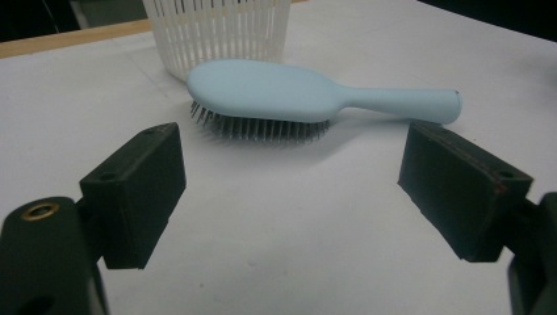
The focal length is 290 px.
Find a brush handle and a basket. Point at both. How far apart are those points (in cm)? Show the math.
Brush handle: pixel (432, 105), depth ≈ 23.2 cm
Basket: pixel (205, 29), depth ≈ 23.9 cm
Difference in the image plane ≈ 19.9 cm
Depth difference = 23.9 − 23.2 = 0.7 cm
Distance = √(difference in the image plane² + depth difference²) = √(19.9² + 0.7²) = 19.9 cm
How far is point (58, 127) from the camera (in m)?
0.217
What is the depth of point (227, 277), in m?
0.145
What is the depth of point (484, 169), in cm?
7.1
